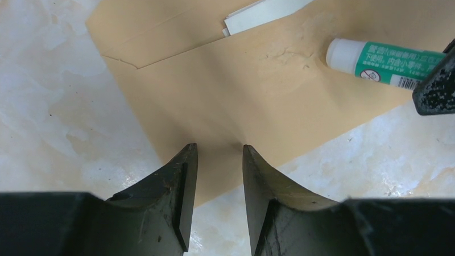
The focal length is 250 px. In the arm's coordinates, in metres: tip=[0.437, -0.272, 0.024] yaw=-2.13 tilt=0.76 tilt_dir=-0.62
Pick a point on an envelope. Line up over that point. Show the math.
Envelope: pixel (223, 93)
Where the gripper would land: (217, 149)
Error right in the image ≈ 0.003 m
Error up in the image ≈ 0.034 m
Image right, in the arm's axes = (cos(yaw), sin(yaw)) = (cos(-2.13), sin(-2.13)) = (-0.531, -0.848)
Image up, in the arm's axes = (-sin(yaw), cos(yaw)) = (0.848, -0.531)
Move = error right × image right + error up × image up = 0.003 × (-0.531, -0.848) + 0.034 × (0.848, -0.531) = (0.027, -0.021) m
Goal = tip + move = (0.437, -0.272) + (0.027, -0.021) = (0.464, -0.293) m
Length of the move = √(0.027² + (-0.021)²) = 0.034 m
Lined up to begin with (within 0.02 m)? 0.034 ≥ 0.02, so no
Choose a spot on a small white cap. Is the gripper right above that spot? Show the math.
Small white cap: pixel (345, 49)
Where the gripper would land: (217, 149)
Error right in the image ≈ 0.070 m
Error up in the image ≈ 0.059 m
Image right, in the arm's axes = (cos(yaw), sin(yaw)) = (cos(-2.13), sin(-2.13)) = (-0.531, -0.848)
Image up, in the arm's axes = (-sin(yaw), cos(yaw)) = (0.848, -0.531)
Move = error right × image right + error up × image up = 0.070 × (-0.531, -0.848) + 0.059 × (0.848, -0.531) = (0.013, -0.091) m
Goal = tip + move = (0.437, -0.272) + (0.013, -0.091) = (0.450, -0.363) m
Length of the move = √(0.013² + (-0.091)²) = 0.092 m
Lined up (within 0.02 m)? 0.092 ≥ 0.02, so no
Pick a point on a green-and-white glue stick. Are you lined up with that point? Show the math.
Green-and-white glue stick: pixel (395, 65)
Where the gripper would land: (217, 149)
Error right in the image ≈ 0.085 m
Error up in the image ≈ 0.049 m
Image right, in the arm's axes = (cos(yaw), sin(yaw)) = (cos(-2.13), sin(-2.13)) = (-0.531, -0.848)
Image up, in the arm's axes = (-sin(yaw), cos(yaw)) = (0.848, -0.531)
Move = error right × image right + error up × image up = 0.085 × (-0.531, -0.848) + 0.049 × (0.848, -0.531) = (-0.004, -0.098) m
Goal = tip + move = (0.437, -0.272) + (-0.004, -0.098) = (0.433, -0.370) m
Length of the move = √((-0.004)² + (-0.098)²) = 0.098 m
Lined up (within 0.02 m)? 0.098 ≥ 0.02, so no
